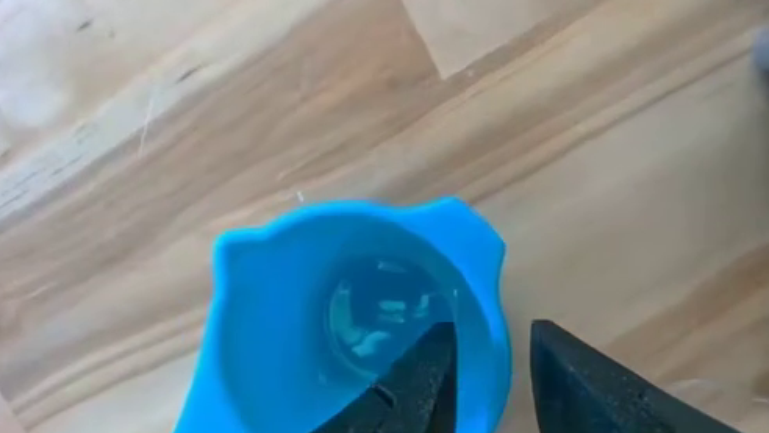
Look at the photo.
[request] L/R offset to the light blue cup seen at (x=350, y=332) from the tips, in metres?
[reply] left: 0.038m
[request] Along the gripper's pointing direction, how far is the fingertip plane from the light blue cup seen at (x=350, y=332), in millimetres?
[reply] about 27mm
